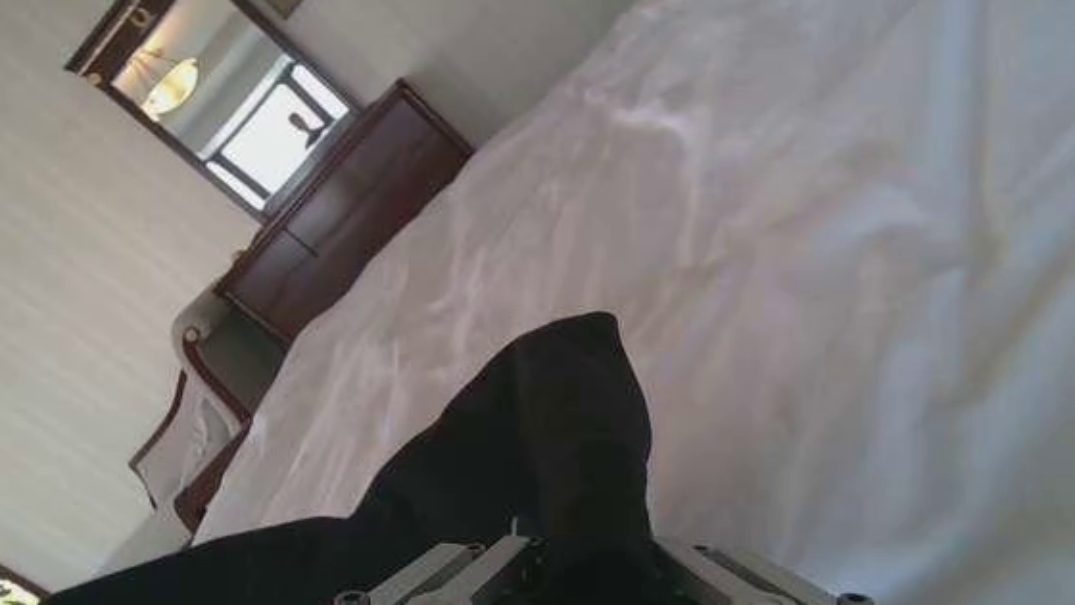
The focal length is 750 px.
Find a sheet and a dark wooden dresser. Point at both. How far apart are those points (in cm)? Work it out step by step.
Sheet: pixel (849, 173), depth ≈ 39.1 cm
Dark wooden dresser: pixel (402, 154), depth ≈ 297.4 cm
Difference in the image plane ≈ 100.4 cm
Depth difference = 297.4 - 39.1 = 258.3 cm
Straight-line distance = sqrt(difference in the image plane^2 + depth difference^2) = sqrt(100.4^2 + 258.3^2) = 277.1 cm
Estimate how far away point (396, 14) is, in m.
3.24
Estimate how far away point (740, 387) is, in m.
0.35
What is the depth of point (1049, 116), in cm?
30.9
